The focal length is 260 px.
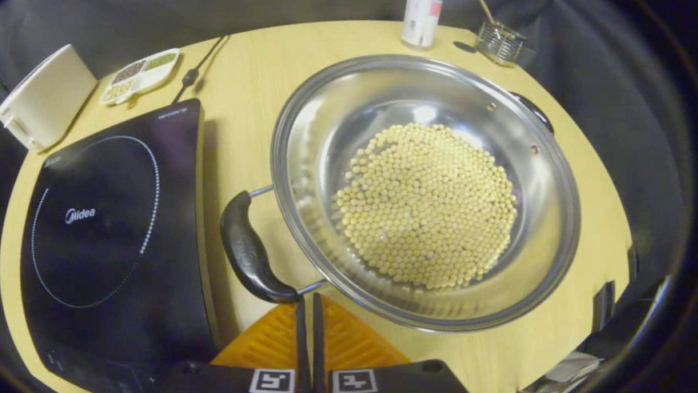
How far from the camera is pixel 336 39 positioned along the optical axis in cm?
39.8

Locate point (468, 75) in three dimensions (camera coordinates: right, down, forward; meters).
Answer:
(0.140, -0.149, 0.234)

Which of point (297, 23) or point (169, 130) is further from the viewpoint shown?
point (297, 23)

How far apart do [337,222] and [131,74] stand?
0.489 meters

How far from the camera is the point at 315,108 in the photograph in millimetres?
202

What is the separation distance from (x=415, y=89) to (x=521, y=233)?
20.5 cm

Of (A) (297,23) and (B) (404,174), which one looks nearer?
(B) (404,174)

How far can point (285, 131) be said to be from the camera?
176 millimetres

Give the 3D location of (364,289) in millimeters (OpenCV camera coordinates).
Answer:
(10, 59, 137)

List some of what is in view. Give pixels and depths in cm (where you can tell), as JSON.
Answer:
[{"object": "flat glass induction cooktop", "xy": [113, 237]}, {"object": "light yellow wooden bench", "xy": [249, 85], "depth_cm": 31.2}, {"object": "shiny silver steel pot", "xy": [537, 165]}]

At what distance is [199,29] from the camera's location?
351 millimetres

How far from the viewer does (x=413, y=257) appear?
0.210 meters

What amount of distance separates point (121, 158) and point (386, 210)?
0.857ft

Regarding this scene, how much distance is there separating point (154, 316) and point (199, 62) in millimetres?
453

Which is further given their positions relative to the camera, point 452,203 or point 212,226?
point 452,203

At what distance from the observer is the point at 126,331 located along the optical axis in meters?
0.104

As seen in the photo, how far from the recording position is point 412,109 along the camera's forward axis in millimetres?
270

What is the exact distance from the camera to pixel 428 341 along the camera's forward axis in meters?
0.179
